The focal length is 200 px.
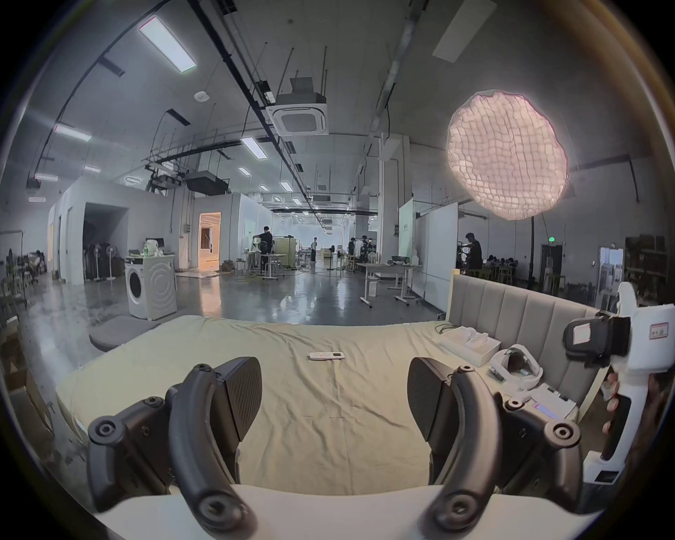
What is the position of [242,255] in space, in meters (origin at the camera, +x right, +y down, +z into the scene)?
(-3.495, -0.554, 6.765)

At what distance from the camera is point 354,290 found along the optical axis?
15.786ft

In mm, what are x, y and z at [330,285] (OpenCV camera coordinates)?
(-195, 386, 5221)

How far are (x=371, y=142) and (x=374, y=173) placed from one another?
129.0cm

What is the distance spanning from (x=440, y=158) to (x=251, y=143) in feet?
21.827

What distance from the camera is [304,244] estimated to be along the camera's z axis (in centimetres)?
740.3

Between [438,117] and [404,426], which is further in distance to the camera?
[438,117]

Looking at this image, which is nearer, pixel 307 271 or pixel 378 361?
pixel 378 361

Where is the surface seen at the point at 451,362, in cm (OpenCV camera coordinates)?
(52.7, 42.5, 76.7)

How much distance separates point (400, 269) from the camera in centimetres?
363.9

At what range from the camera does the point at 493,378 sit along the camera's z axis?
0.587 meters

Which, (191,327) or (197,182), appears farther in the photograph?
(197,182)

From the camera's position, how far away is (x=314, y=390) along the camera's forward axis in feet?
2.013

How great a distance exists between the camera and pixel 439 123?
175.02 inches

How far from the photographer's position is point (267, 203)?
24.308 ft

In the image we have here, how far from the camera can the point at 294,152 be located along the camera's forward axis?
7012 mm

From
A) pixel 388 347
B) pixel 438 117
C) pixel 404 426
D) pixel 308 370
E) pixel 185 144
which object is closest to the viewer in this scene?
pixel 404 426

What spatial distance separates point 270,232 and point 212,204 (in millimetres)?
2745

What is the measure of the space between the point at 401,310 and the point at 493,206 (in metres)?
2.406

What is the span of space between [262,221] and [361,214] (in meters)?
3.891

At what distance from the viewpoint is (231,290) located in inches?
162.82

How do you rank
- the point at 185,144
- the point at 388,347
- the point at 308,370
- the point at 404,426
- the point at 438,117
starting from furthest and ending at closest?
the point at 185,144
the point at 438,117
the point at 388,347
the point at 308,370
the point at 404,426

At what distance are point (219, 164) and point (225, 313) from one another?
627.5cm
